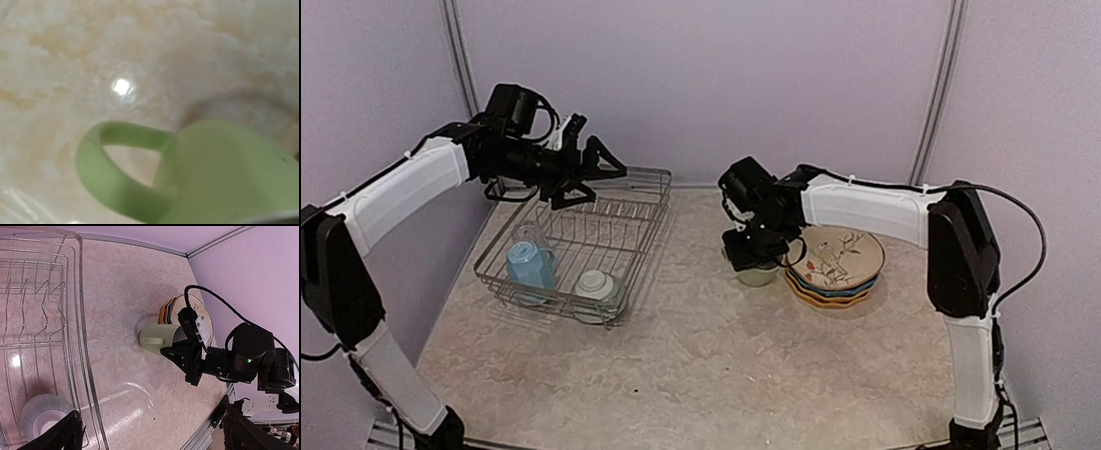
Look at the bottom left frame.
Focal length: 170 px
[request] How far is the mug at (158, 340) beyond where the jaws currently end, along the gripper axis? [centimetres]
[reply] 27.1 centimetres
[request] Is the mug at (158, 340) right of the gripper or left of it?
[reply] right
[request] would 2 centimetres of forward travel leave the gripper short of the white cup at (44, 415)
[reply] yes
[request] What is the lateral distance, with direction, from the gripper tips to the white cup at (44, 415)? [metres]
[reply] 0.157 metres left
